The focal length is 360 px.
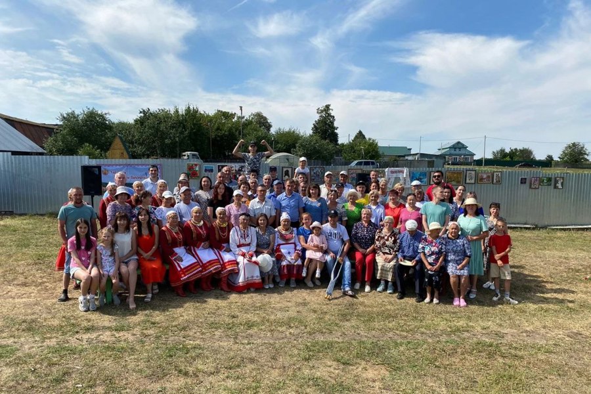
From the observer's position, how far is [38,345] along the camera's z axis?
4047 mm

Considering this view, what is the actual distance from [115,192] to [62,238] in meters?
1.15

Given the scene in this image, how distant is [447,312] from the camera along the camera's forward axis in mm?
5277

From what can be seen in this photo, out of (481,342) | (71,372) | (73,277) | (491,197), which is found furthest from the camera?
(491,197)

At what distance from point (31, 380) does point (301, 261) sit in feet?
13.3

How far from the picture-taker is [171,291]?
5.96 metres

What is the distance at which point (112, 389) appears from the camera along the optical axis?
3277mm

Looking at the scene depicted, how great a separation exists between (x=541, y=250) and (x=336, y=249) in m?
6.18

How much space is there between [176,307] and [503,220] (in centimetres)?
547

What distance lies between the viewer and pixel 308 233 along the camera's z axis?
21.6ft

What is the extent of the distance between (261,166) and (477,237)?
9518 mm

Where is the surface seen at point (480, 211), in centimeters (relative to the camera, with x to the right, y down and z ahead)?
(321, 25, 620)

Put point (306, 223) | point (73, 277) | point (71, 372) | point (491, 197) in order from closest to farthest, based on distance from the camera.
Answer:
point (71, 372), point (73, 277), point (306, 223), point (491, 197)

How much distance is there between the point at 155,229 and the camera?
18.8ft

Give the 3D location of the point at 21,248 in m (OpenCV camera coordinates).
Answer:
(-6.29, 1.18, 8.20)

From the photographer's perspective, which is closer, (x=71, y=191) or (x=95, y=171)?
(x=71, y=191)

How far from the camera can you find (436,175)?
689cm

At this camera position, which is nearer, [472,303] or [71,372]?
[71,372]

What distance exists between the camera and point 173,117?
33750 mm

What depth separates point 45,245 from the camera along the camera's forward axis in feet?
28.2

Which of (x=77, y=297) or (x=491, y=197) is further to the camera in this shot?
(x=491, y=197)

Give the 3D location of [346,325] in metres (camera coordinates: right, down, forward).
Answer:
(0.68, 1.71, 4.76)

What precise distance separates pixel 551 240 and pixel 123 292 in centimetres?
1125
